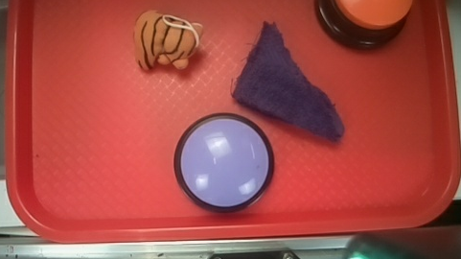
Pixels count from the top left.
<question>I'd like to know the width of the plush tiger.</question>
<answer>My estimate is 5.7cm.</answer>
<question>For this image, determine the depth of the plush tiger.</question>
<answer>27.2cm.</answer>
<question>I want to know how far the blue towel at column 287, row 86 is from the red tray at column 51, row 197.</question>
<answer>That's roughly 24.2cm.</answer>
